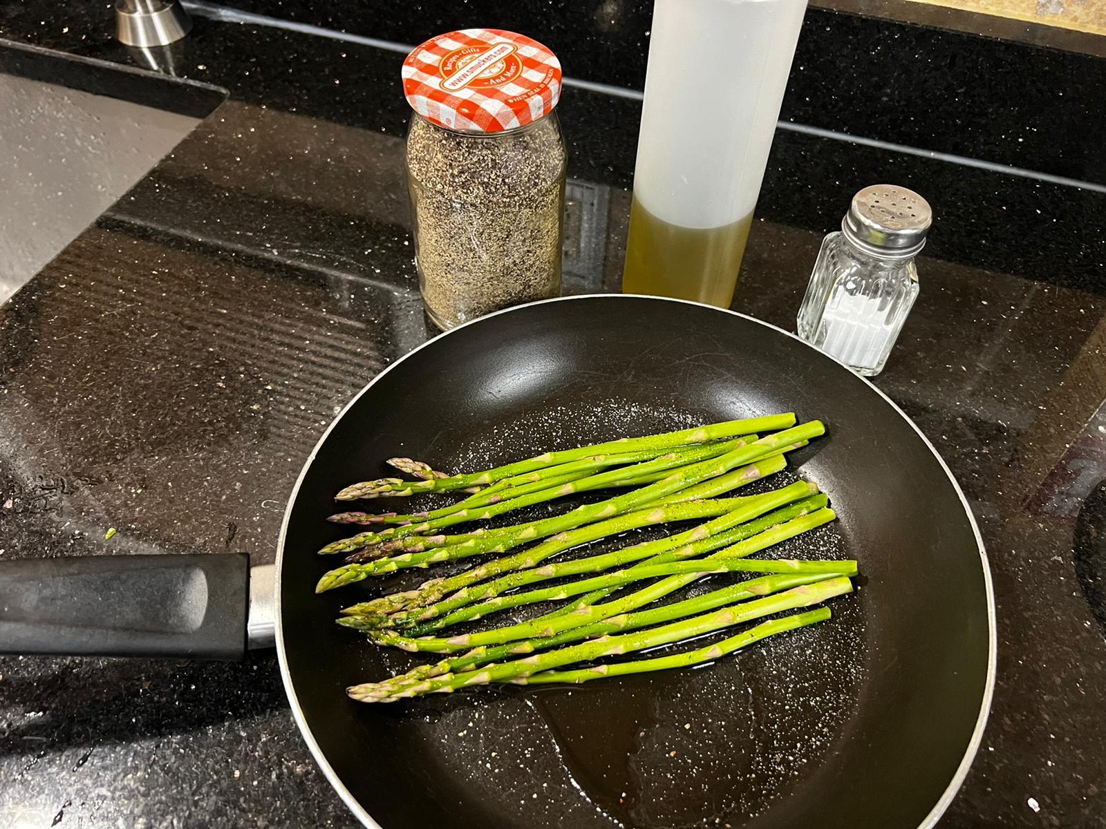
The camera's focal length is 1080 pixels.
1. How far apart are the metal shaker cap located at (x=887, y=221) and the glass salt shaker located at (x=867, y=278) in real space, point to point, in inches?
Roughly 1.7 in.
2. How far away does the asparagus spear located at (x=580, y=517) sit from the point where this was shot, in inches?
About 18.0 in.
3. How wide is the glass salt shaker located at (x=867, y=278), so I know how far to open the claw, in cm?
4.8 cm wide.
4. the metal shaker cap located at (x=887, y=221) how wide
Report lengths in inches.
I'd put it at 1.5 in.
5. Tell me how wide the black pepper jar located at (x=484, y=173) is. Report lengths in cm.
My estimate is 6.7 cm.
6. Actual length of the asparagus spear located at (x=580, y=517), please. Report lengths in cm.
close to 22.8 cm
